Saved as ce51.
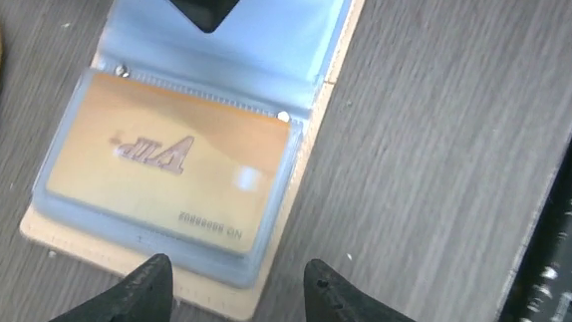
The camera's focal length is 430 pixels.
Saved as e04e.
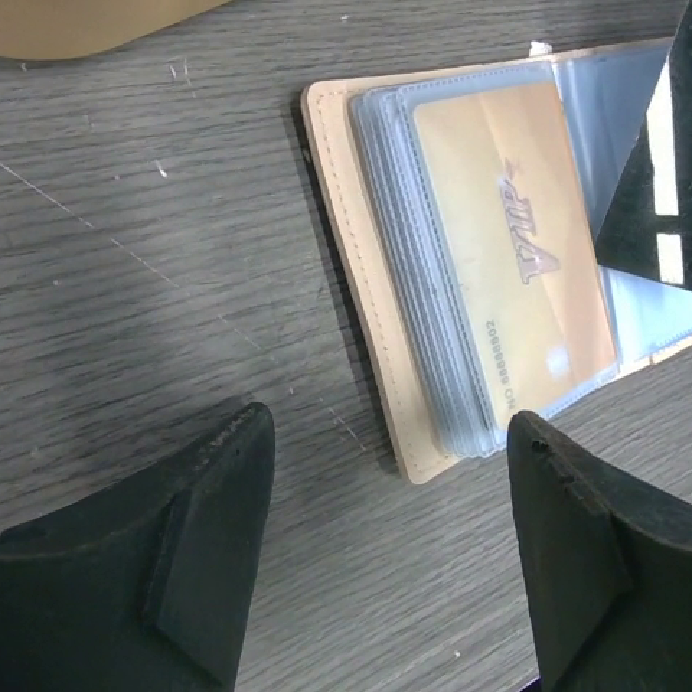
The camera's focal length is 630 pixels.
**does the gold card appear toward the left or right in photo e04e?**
right

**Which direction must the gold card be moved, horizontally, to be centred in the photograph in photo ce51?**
right

